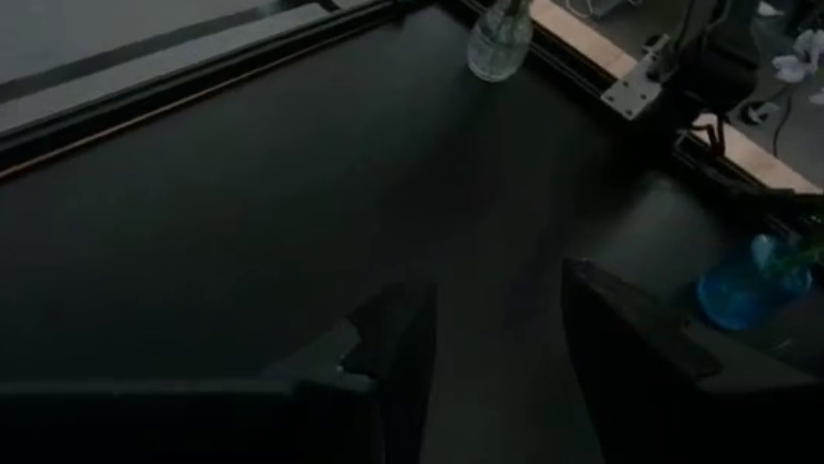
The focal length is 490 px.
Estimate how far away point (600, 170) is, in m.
0.589
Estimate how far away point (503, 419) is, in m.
0.377
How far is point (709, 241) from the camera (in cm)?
56.6
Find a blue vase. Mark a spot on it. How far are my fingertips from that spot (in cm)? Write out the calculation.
Where the fingertips would meet: at (501, 281), depth ≈ 11.0 cm
Blue vase: at (750, 284), depth ≈ 46.1 cm
Forward = object depth - fingertip depth = 46.1 - 11.0 = 35.1 cm
Right of the fingertips ≈ 26.9 cm
Down from the fingertips ≈ 6.5 cm
Distance = sqrt(forward^2 + right^2 + down^2) = sqrt(35.1^2 + 26.9^2 + 6.5^2) = 44.7 cm
